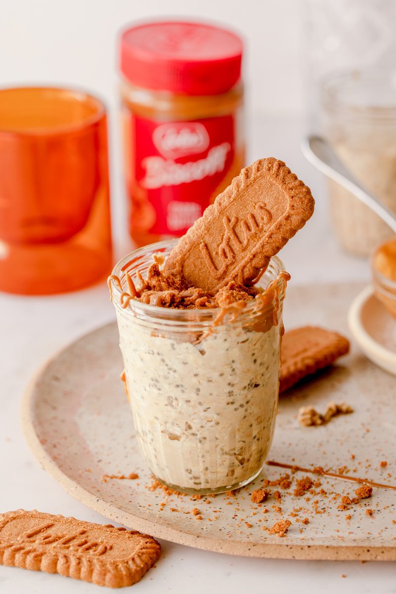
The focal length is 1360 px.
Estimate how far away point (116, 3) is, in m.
0.974
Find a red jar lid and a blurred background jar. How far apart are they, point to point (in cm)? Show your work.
Red jar lid: at (181, 57), depth ≈ 76.4 cm
Blurred background jar: at (179, 123), depth ≈ 77.2 cm
Gap across the image ≈ 3.6 cm
Depth gap = 77.2 − 76.4 = 0.8 cm
Straight-line distance = √(gap across the image² + depth gap²) = √(3.6² + 0.8²) = 3.7 cm
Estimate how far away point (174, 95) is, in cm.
76.4
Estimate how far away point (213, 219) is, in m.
0.585
